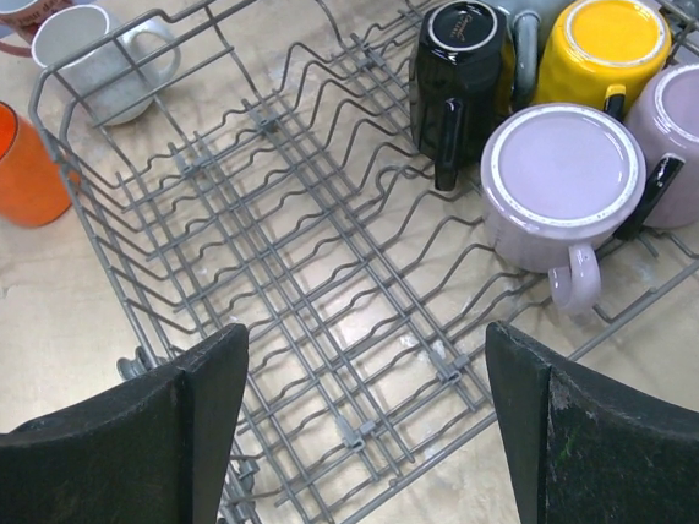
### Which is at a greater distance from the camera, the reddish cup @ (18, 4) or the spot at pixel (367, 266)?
It's the reddish cup @ (18, 4).

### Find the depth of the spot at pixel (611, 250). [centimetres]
Approximately 37.1 cm.

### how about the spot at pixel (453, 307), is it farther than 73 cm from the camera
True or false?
False

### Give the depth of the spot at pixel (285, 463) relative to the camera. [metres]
Maybe 0.351 m.

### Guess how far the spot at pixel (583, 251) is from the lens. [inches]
11.6 in from the camera.

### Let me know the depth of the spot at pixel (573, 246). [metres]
It's roughly 0.297 m from the lens.

